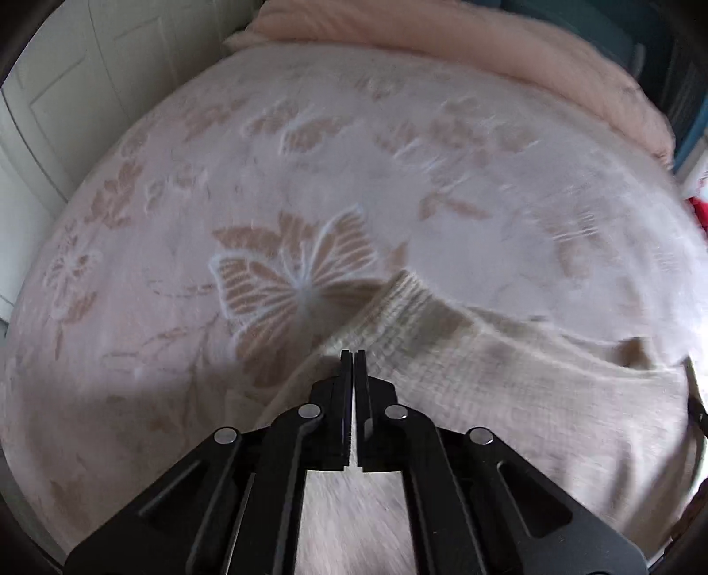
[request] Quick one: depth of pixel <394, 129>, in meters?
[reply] roughly 0.254 meters
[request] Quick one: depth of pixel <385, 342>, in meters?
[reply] roughly 0.146 meters
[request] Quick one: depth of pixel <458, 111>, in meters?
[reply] roughly 0.293 meters
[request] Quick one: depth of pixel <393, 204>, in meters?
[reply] roughly 0.199 meters
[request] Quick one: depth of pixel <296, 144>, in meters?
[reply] roughly 0.232 meters
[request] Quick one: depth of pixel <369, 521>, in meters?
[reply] roughly 0.101 meters
